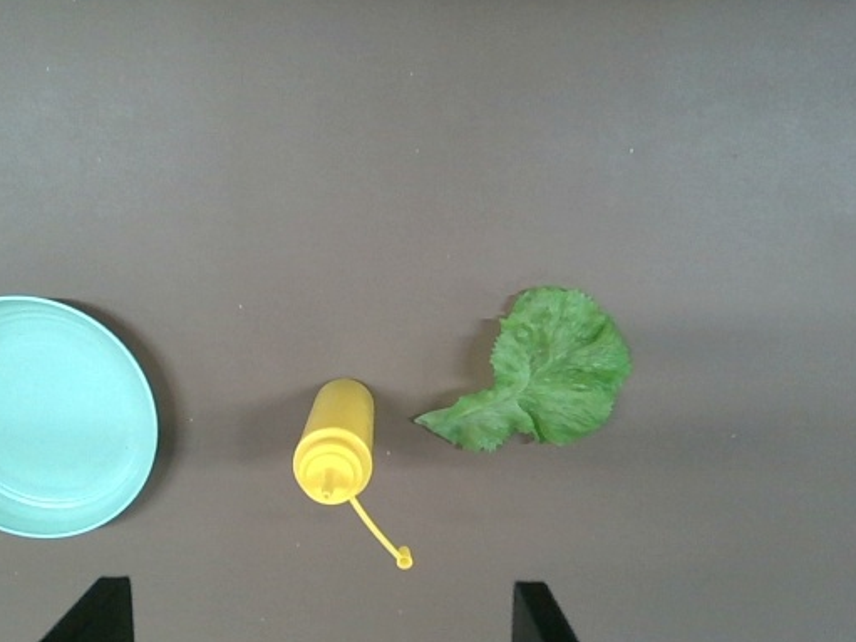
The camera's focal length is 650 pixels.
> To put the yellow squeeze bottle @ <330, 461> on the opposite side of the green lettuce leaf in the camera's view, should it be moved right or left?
right
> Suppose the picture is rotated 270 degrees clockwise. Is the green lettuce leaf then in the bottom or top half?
top
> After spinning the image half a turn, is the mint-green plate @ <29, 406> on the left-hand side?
no
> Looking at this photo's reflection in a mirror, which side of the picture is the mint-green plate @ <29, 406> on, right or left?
right
